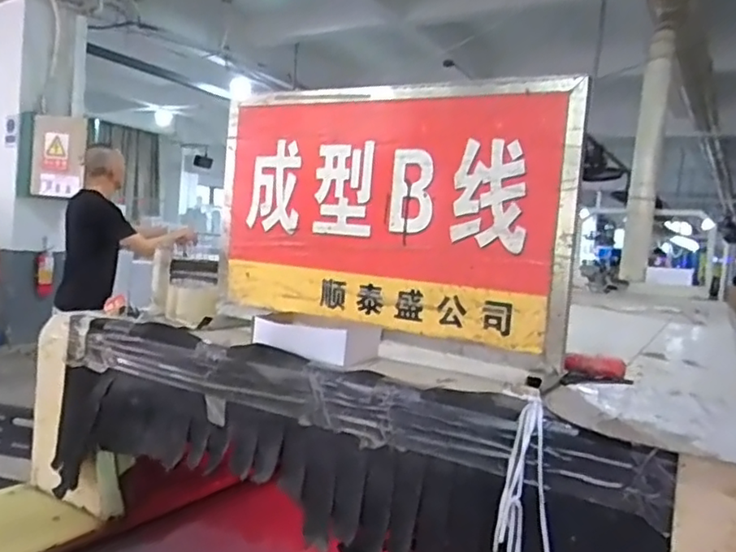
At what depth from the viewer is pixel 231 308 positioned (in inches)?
49.38

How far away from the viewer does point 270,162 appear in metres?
1.22

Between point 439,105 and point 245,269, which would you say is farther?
point 245,269

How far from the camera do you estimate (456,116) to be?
1.04 metres

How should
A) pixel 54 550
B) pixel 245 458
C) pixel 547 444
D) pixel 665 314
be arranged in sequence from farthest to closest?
pixel 665 314, pixel 54 550, pixel 245 458, pixel 547 444

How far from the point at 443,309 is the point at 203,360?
1.369 ft

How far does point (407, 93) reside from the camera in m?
1.09

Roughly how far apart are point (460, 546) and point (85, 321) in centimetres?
83.8

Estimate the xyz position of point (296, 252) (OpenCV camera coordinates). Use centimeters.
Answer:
(-13.8, -4.5, 119.2)

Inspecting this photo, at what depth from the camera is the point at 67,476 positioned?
115.2cm

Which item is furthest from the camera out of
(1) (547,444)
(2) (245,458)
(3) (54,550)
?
(3) (54,550)

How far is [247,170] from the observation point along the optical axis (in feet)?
4.09

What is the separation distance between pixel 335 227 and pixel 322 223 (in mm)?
30

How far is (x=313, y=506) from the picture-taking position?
0.92 metres

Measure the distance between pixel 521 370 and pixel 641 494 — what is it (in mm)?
276

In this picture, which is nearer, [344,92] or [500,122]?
[500,122]

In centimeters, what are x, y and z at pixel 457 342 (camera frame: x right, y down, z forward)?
(15.0, 11.2, 102.4)

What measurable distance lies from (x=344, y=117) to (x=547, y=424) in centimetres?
67.2

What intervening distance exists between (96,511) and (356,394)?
0.64 meters

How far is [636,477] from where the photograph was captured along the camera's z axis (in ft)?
2.32

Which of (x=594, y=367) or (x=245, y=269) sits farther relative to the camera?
(x=245, y=269)

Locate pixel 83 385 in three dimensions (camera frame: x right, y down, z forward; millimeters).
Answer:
(-550, 213, 1183)

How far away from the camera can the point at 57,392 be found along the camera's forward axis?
1247 millimetres
